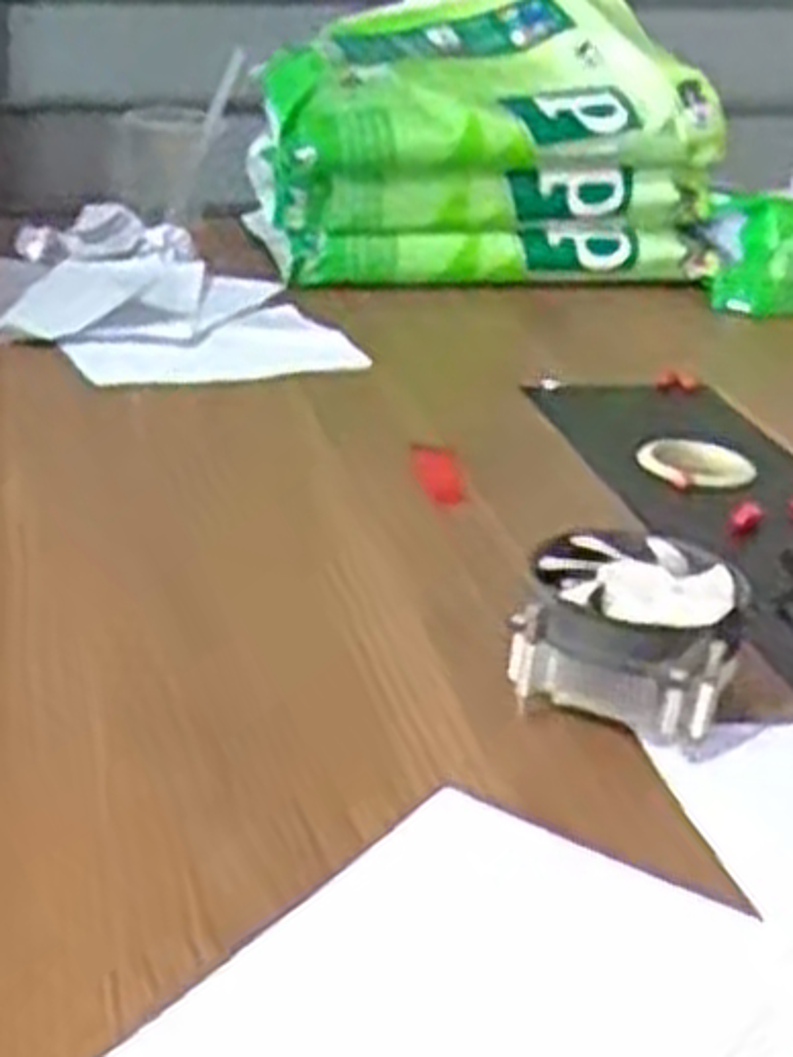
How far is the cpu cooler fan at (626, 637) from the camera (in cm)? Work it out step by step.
Opposite edges: (516, 611), (735, 674)
Real size: about 10.3 cm
Size in the image = sqrt((735 - 516)^2 + (674 - 611)^2) = 228 px
Focal length: about 1560 px
Distance = focal length * real size / size in the image = 1560 * 10.3 / 228 = 70.5 cm
